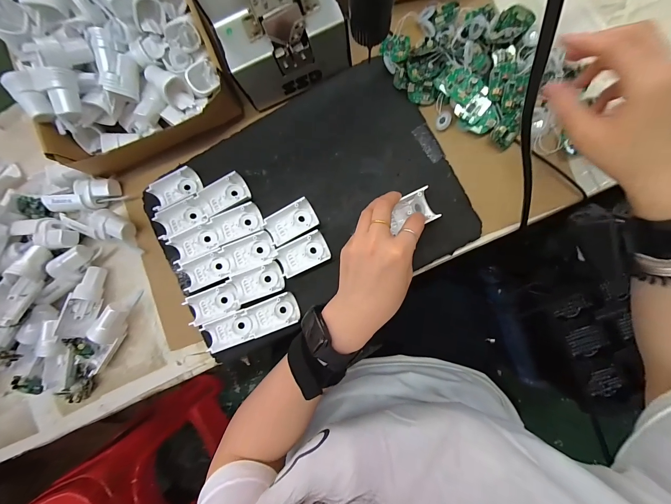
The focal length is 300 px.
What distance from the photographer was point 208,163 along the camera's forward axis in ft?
1.212

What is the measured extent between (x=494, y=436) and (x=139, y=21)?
533mm

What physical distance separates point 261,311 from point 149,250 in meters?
0.167

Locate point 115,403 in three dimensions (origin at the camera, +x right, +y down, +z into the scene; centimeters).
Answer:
(-28.2, 19.5, 38.3)

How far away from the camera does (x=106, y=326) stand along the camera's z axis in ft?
1.158

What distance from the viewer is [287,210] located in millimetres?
337

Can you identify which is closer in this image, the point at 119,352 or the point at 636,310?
the point at 636,310

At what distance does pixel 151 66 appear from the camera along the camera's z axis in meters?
0.337

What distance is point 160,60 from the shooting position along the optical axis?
1.105 ft

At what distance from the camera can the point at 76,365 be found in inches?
14.62

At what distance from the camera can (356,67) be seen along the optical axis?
13.72 inches

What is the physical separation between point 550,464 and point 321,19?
428 mm

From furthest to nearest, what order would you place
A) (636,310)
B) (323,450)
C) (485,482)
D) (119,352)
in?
(119,352)
(636,310)
(323,450)
(485,482)

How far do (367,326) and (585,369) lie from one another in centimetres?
52.0

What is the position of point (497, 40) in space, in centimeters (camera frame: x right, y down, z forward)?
(16.4, -21.4, 30.3)

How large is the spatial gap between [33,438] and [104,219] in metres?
0.309

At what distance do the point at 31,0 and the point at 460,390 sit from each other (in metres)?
0.641

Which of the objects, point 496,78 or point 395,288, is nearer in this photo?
point 395,288

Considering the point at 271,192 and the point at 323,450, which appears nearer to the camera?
the point at 323,450

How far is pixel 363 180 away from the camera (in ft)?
1.129

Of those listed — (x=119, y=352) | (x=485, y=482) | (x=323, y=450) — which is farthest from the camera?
(x=119, y=352)

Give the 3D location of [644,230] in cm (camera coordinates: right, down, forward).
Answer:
(26.5, -1.8, 25.6)

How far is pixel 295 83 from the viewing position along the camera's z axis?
1.123 feet
